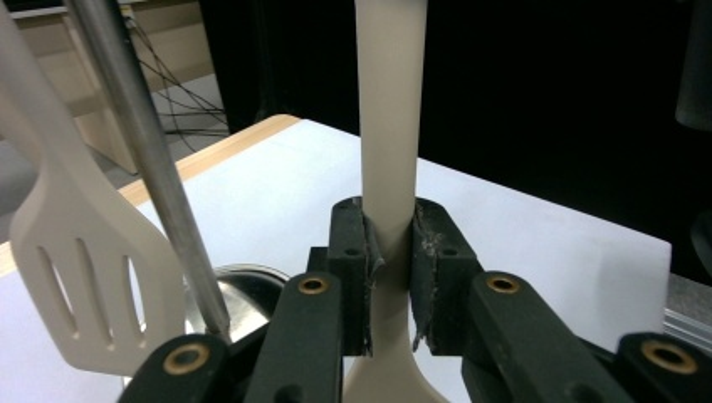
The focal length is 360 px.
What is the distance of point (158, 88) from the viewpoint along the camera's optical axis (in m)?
1.52

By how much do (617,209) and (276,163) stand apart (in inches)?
35.43

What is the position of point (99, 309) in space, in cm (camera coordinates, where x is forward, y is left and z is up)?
(16.0, 11.3, -4.9)

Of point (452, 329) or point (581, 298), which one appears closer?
point (452, 329)

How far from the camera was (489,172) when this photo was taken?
109.4 cm

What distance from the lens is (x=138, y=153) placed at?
17.4 centimetres

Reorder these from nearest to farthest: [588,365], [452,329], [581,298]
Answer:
1. [588,365]
2. [452,329]
3. [581,298]

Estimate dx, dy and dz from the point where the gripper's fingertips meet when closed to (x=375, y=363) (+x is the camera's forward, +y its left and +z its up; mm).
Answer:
(-21, 5, -34)

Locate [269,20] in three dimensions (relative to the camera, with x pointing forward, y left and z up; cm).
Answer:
(125.4, 29.2, 62.3)

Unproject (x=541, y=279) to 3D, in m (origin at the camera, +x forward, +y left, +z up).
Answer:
(0.334, -0.173, -0.073)

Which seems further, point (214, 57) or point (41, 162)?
point (214, 57)

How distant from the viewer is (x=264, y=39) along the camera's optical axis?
1.28 m

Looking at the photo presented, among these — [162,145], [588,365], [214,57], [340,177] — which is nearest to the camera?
[588,365]

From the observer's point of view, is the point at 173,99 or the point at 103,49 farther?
the point at 173,99

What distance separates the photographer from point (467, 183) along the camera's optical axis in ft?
1.49

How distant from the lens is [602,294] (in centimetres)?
32.0

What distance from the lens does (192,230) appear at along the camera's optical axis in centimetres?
21.4

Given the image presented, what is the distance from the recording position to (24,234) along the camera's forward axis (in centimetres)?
14.7

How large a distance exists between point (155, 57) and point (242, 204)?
4.391 feet

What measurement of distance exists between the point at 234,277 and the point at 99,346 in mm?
166

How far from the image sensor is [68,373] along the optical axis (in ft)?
0.86

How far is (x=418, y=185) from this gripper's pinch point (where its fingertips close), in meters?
0.35

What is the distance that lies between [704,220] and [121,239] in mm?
393

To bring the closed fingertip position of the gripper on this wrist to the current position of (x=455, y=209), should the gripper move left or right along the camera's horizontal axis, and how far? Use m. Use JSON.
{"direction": "right", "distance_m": 0.106}

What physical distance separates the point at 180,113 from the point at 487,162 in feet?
5.70

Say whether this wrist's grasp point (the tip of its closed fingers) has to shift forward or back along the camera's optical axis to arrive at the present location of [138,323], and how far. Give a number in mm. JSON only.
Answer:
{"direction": "forward", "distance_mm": 50}

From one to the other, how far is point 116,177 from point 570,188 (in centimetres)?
174.5
